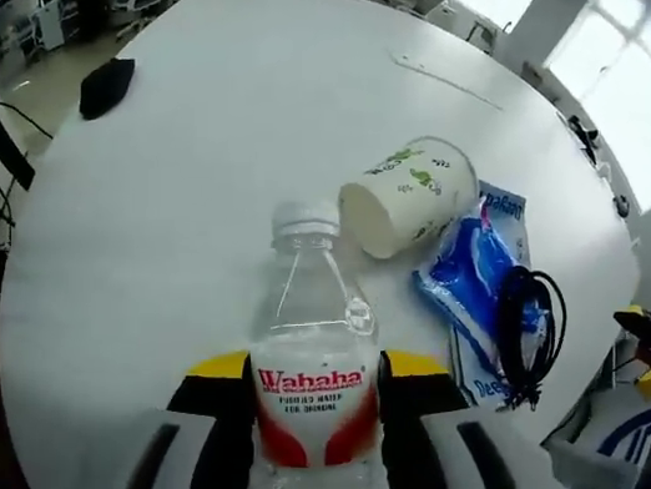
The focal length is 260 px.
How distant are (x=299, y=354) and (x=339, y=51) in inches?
15.72

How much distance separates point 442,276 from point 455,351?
0.06 m

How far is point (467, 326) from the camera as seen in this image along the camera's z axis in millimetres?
162

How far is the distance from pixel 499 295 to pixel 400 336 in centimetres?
9.0

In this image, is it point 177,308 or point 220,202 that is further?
point 220,202

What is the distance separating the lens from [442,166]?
0.15 metres

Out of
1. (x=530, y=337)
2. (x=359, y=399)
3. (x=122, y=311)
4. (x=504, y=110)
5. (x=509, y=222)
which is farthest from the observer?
(x=504, y=110)

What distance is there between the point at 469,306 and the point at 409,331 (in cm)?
4.9

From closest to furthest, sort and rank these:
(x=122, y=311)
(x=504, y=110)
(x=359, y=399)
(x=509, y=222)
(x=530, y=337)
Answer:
1. (x=359, y=399)
2. (x=122, y=311)
3. (x=530, y=337)
4. (x=509, y=222)
5. (x=504, y=110)

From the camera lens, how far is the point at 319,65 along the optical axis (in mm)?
281

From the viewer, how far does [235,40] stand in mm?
272

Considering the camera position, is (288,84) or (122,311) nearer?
(122,311)

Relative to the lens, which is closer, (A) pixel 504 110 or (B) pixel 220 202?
(B) pixel 220 202

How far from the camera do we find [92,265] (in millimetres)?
125

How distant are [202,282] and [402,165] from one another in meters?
0.14

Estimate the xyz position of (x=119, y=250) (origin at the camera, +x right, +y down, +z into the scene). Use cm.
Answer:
(-13.7, 0.5, 13.6)

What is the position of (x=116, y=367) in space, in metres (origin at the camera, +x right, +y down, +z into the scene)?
(-0.125, 0.076, 0.108)

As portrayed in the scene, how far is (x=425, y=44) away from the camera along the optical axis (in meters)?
0.48

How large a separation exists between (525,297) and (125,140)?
36.6 cm

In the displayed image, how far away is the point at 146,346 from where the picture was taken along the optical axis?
0.394ft

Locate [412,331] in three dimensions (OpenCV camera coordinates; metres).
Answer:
(0.060, 0.060, 0.169)

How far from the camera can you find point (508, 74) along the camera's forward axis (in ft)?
2.37

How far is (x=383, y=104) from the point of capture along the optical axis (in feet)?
0.90
